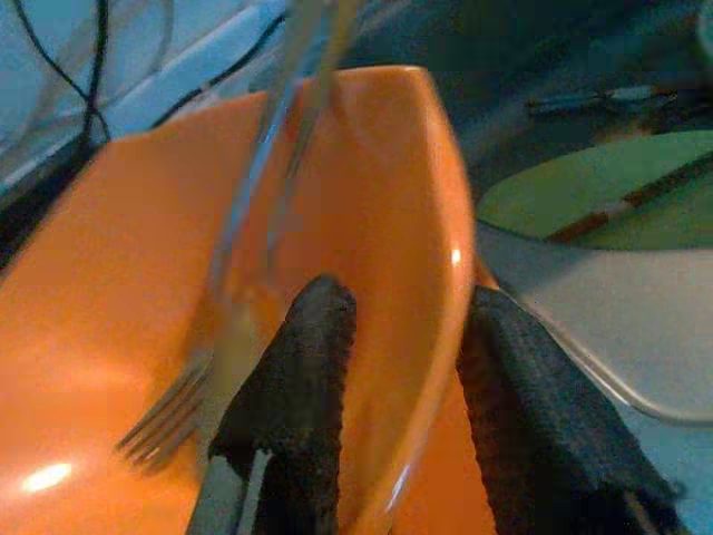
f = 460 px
Give me the range from the camera to the fork seen at (x=183, y=407). (Unit: centimetres)

Close to 18.7 centimeters.

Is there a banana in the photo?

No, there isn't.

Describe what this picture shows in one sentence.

Two dark, textured gripper fingers straddle the rim of a shiny orange dish with a fork in it, with cables and green and pale items in the background.

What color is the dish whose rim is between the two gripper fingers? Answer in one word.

Orange

